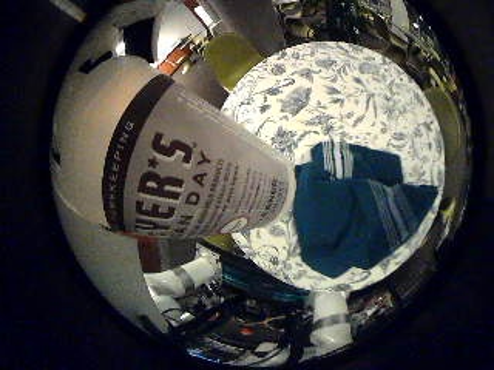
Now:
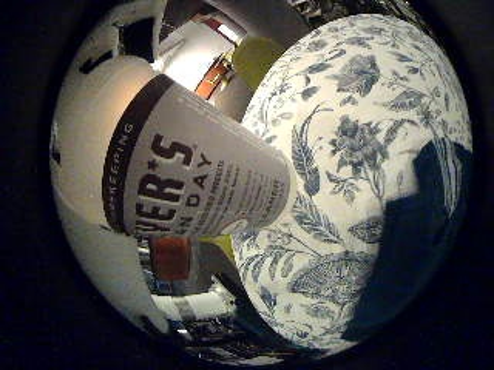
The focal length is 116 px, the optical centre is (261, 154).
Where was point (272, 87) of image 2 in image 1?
[241, 97]
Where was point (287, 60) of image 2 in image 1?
[255, 77]
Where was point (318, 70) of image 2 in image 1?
[274, 93]
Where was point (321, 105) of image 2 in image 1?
[270, 118]
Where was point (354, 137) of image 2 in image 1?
[283, 138]
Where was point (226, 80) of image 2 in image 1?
[189, 63]
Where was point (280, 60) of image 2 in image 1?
[249, 74]
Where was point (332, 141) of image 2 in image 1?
[272, 138]
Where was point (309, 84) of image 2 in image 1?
[266, 102]
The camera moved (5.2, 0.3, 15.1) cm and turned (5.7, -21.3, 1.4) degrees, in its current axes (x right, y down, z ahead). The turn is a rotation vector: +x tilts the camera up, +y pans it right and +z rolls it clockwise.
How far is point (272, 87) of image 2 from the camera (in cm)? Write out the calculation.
Match in image 1: (241, 97)
Lens distortion: too large to triangulate
Depth by eye ~ 27.8 cm
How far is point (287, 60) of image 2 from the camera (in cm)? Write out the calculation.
Match in image 1: (255, 77)
Lens distortion: too large to triangulate
Depth by eye ~ 28.3 cm
